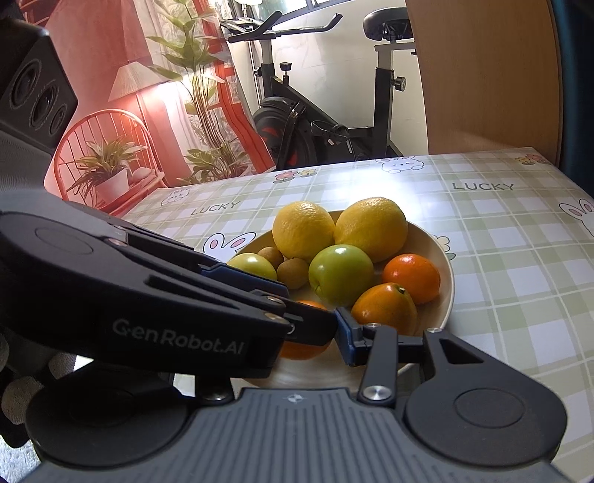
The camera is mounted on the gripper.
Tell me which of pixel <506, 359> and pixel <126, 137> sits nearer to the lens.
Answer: Pixel <506, 359>
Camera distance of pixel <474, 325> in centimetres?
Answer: ~16.0 cm
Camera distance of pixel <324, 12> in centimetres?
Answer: ~96.1 cm
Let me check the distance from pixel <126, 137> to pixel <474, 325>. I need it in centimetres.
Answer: ~108.4 cm
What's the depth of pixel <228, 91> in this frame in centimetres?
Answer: ~110.7 cm
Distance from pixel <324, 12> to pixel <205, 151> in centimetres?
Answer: ~88.4 cm
